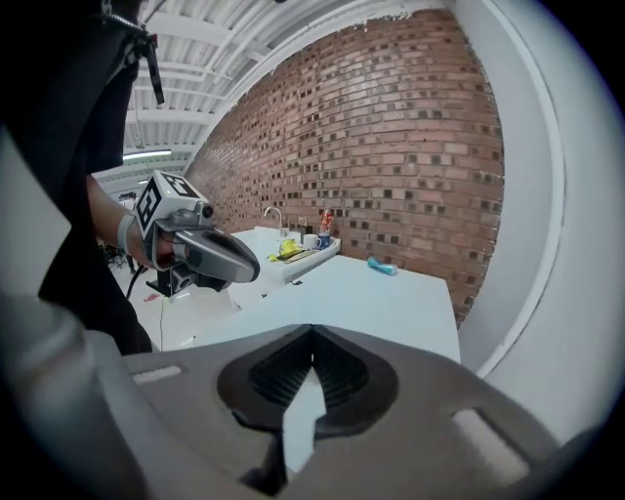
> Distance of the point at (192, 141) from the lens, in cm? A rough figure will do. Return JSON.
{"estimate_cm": 260}
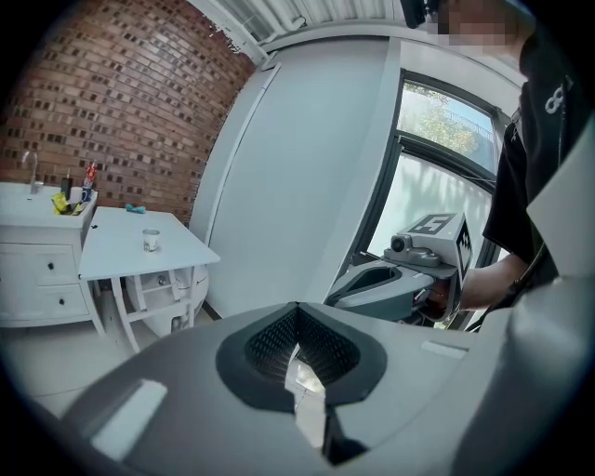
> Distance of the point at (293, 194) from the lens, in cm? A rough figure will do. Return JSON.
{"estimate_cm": 74}
